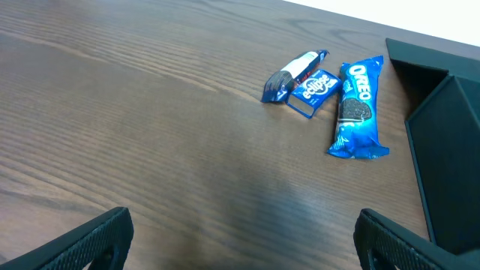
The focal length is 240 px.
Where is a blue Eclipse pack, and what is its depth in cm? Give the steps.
Position in the image: (322, 83)
Endpoints: (304, 82), (323, 101)
Size in pixels = sqrt((323 - 304)^2 + (101 - 82)^2) = 27 px
Real size ≈ 3.5 cm
Depth = focal length * real size / size in pixels = 240 * 3.5 / 27 = 31.1 cm
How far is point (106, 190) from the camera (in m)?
0.22
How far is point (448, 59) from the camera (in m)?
0.45
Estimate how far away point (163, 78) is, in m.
0.32
